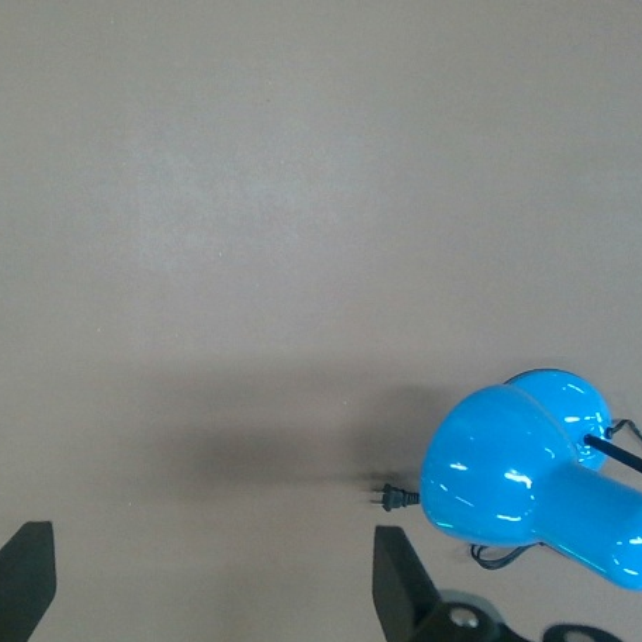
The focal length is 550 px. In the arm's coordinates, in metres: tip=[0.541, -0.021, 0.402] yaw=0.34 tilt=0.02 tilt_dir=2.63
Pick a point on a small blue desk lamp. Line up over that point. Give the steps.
Small blue desk lamp: at (515, 456)
Spot straight below the gripper: (246, 357)
Gap right in the image ~ 0.174 m
Gap up in the image ~ -0.034 m
Image right, in the arm's axes = (cos(yaw), sin(yaw)) = (cos(0.34), sin(0.34)) = (0.943, 0.333)
Image up, in the arm's axes = (-sin(yaw), cos(yaw)) = (-0.333, 0.943)
Move = gap right * image right + gap up * image up = 0.174 * (0.943, 0.333) + (-0.034) * (-0.333, 0.943) = (0.175, 0.026) m
Goal = tip + move = (0.541, -0.021) + (0.175, 0.026) = (0.716, 0.005) m
Distance to move = sqrt(0.175**2 + 0.026**2) = 0.177 m
Lined up before the move (within 0.02 m)? 0.177 >= 0.02, so no
